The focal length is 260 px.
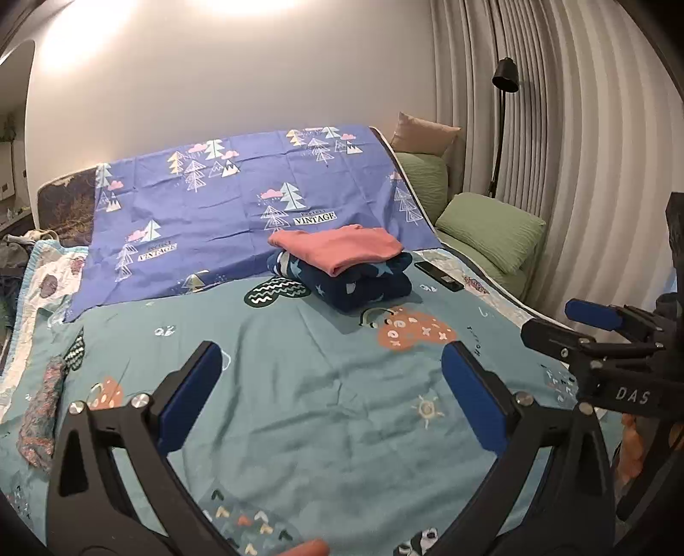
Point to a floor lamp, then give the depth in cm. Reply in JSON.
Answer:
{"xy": [505, 86], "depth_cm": 73.5}

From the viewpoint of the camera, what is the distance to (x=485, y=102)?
1016 mm

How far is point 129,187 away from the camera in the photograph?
0.90 m

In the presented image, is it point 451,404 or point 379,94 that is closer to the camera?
point 451,404

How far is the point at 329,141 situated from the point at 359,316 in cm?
100.9

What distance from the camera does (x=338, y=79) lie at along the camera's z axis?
1156mm

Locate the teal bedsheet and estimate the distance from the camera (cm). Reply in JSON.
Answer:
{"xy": [299, 367], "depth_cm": 38.0}

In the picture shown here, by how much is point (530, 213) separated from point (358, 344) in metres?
1.10

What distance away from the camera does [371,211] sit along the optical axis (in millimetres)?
1053

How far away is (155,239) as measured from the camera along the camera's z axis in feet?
2.76

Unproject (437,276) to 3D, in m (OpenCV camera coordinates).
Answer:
(0.310, 0.012, 0.729)

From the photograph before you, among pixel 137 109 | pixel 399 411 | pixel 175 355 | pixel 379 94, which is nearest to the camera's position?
pixel 399 411

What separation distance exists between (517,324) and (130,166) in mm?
1614

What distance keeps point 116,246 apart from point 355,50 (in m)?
1.54

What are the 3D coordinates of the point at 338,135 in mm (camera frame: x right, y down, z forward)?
(36, -693, 1218)

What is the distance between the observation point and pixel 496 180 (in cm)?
112.5

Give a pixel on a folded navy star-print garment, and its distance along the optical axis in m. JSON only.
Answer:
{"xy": [364, 286], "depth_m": 0.516}

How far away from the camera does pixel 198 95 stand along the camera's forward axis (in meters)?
0.97

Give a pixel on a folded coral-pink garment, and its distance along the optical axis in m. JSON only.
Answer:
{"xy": [339, 247], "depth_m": 0.466}

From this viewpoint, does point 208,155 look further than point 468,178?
No

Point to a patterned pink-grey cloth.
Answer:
(43, 415)

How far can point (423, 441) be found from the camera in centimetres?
26.1

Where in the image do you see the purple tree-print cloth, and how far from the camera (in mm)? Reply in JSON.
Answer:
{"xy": [240, 213], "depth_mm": 924}
